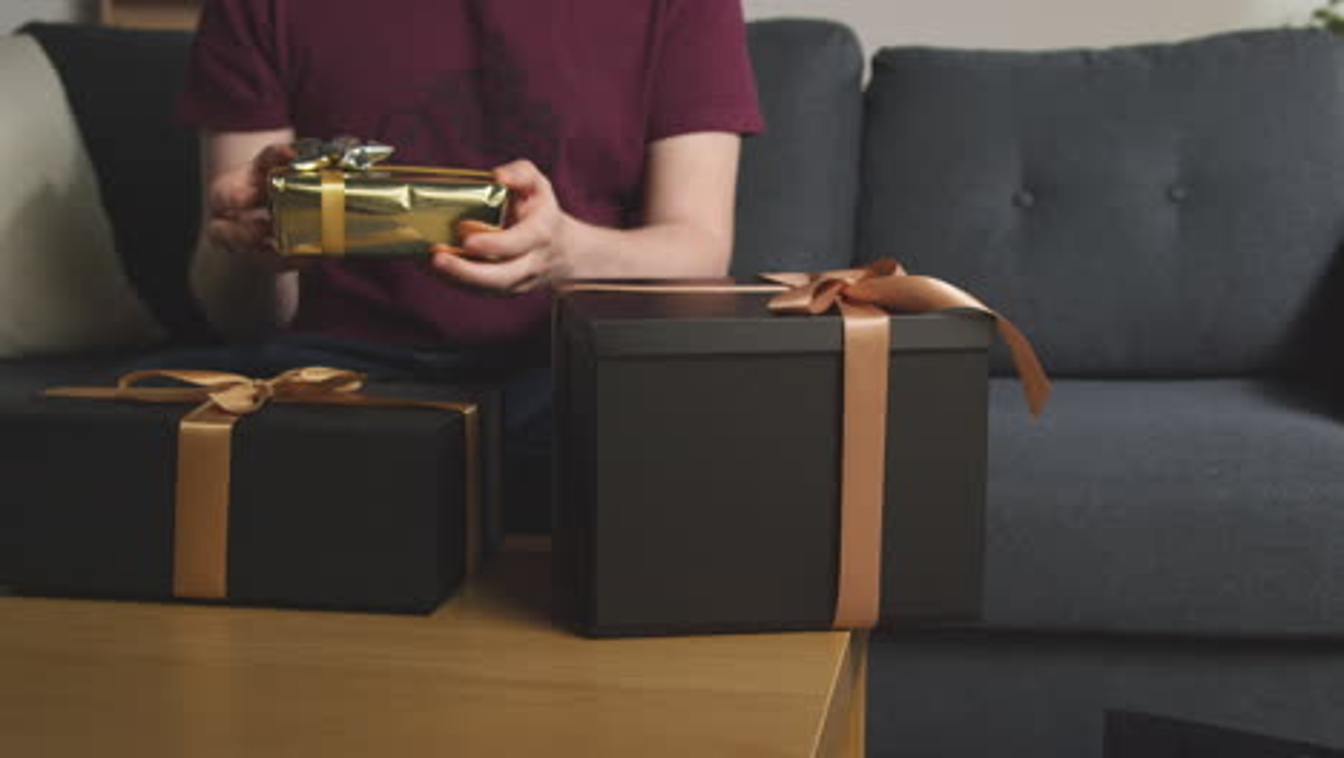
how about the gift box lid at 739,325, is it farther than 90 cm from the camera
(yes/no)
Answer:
Yes.
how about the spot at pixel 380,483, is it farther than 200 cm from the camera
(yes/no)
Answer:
No.
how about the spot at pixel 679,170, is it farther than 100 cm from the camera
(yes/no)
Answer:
Yes.
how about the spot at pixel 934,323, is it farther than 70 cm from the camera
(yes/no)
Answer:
Yes.
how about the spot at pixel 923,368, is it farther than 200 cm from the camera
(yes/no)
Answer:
No.
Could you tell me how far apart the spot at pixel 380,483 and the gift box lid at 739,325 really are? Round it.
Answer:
Somewhere around 26 cm.
